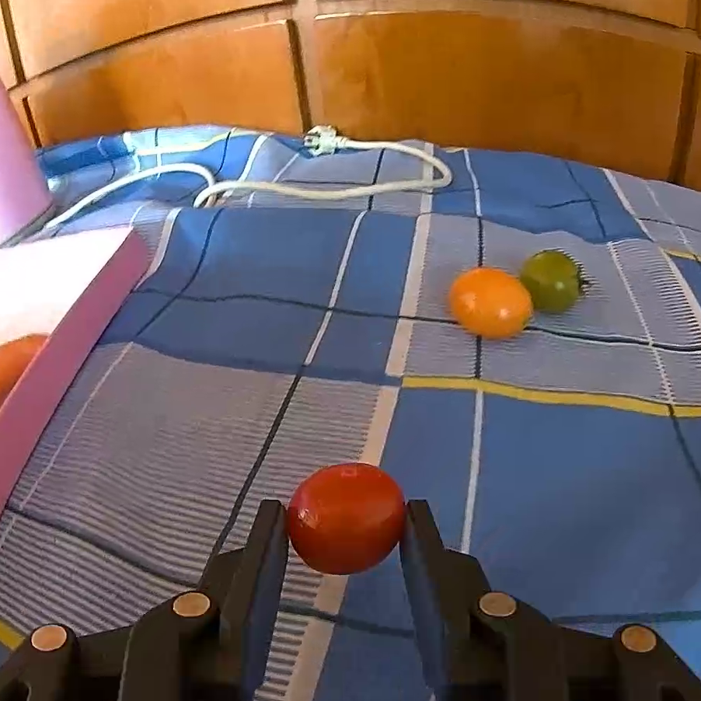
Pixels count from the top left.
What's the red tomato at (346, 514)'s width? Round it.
I'd put it at 0.03 m.

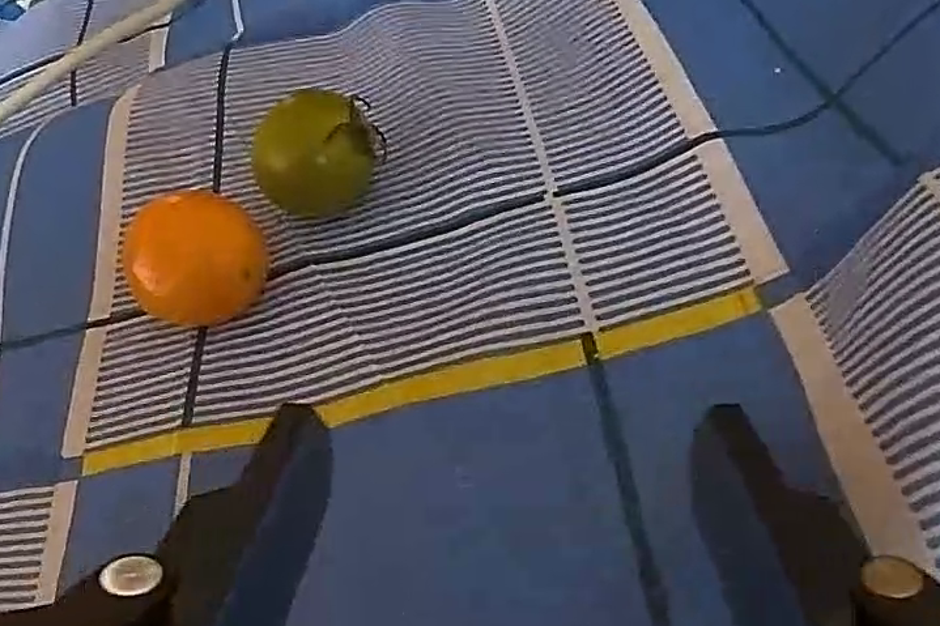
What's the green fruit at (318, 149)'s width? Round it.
I'd put it at 0.03 m.

